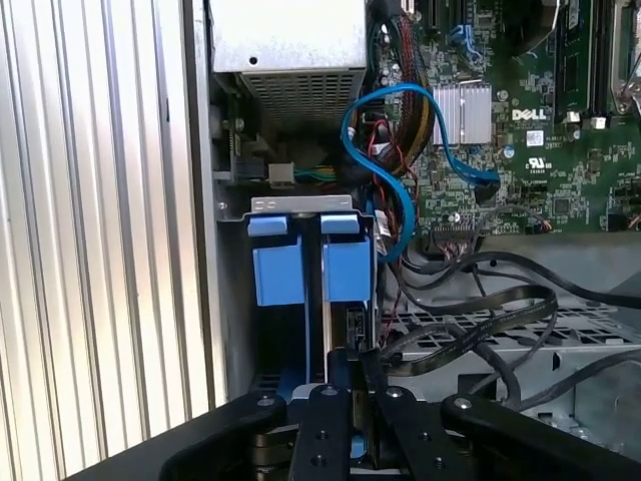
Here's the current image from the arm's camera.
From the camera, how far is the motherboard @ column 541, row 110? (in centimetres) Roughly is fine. 30 cm
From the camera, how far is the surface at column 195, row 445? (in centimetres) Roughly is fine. 8 cm
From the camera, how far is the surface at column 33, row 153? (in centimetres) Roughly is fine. 32 cm
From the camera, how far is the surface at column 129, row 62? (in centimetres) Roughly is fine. 32 cm
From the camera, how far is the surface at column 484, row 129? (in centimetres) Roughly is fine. 30 cm
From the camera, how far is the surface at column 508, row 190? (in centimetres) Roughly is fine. 31 cm
